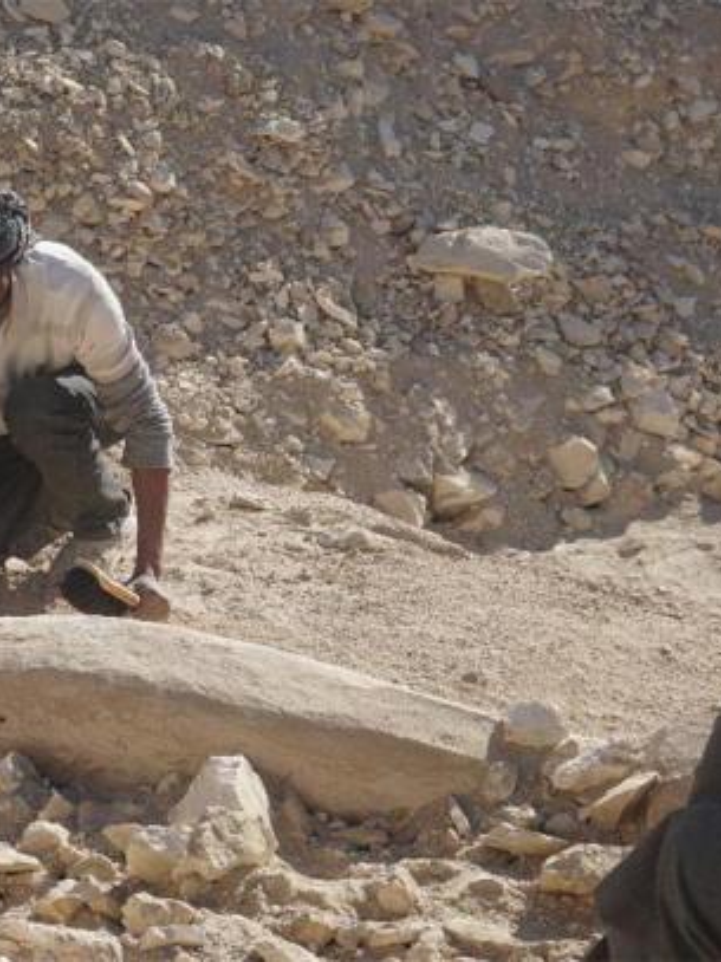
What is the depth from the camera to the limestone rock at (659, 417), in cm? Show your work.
Edges: (629, 414), (681, 415)
True size across the line of sight ≈ 15.0 cm
Size in the image = √((681 − 629)² + (415 − 414)²) = 52 px
Focal length ≈ 2270 px
Distance from the camera = focal length × true size ÷ size in the image = 2270 × 15.0 ÷ 52 = 654.8 cm
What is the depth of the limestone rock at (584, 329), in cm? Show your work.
Edges: (557, 319), (604, 339)
True size across the line of sight ≈ 15.2 cm
Size in the image = √((604 − 557)² + (339 − 319)²) = 51 px
Distance from the camera = focal length × true size ÷ size in the image = 2270 × 15.2 ÷ 51 = 676.5 cm
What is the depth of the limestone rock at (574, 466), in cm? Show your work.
Edges: (574, 435), (574, 490)
True size across the line of sight ≈ 15.3 cm
Size in the image = 490 − 435 = 55 px
Distance from the camera = focal length × true size ÷ size in the image = 2270 × 15.3 ÷ 55 = 631.5 cm
